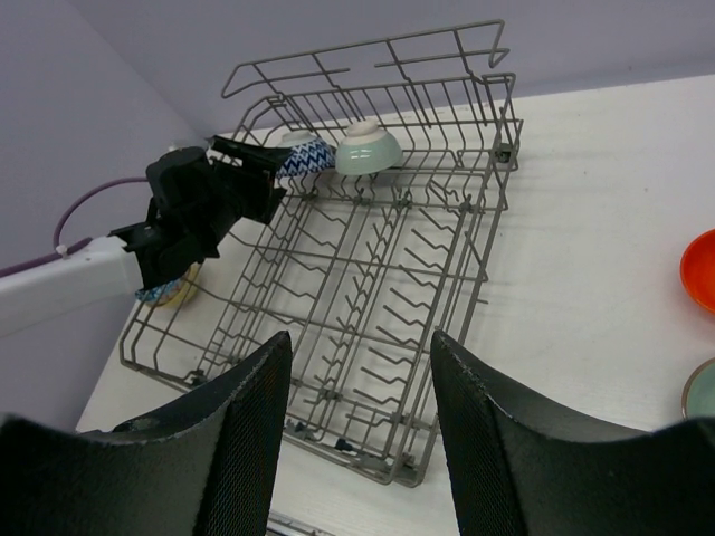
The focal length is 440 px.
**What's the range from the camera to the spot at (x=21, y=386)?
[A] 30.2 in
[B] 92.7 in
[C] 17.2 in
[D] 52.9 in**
A

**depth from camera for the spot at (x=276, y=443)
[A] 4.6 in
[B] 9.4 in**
A

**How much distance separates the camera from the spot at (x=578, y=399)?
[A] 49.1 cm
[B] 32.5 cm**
A

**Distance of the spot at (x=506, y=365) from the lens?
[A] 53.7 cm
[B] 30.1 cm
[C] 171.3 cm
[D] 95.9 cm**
A

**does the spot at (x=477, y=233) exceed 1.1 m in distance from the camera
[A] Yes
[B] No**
B

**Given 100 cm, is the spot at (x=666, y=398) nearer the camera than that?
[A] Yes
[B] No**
A

